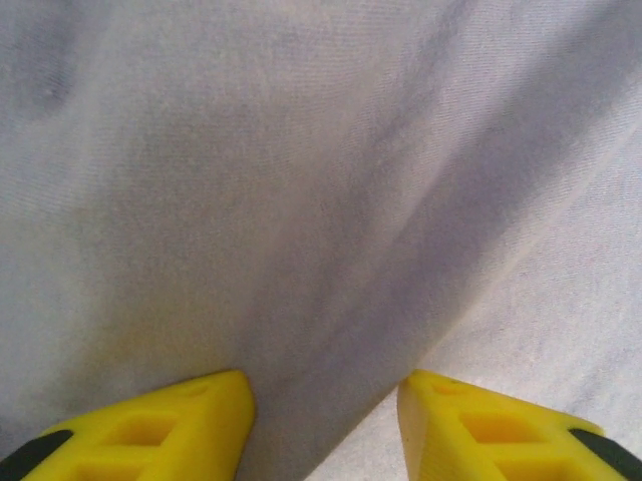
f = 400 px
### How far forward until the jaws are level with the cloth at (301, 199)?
0.01m

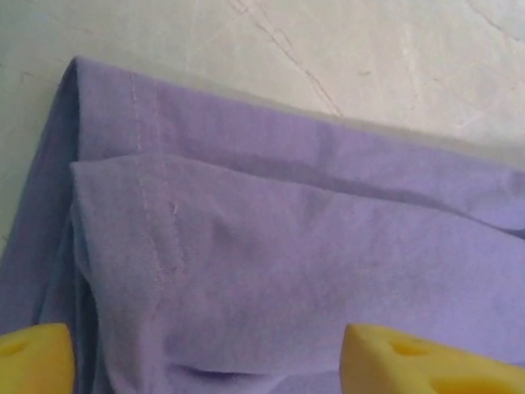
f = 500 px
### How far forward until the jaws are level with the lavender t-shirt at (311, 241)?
0.04m

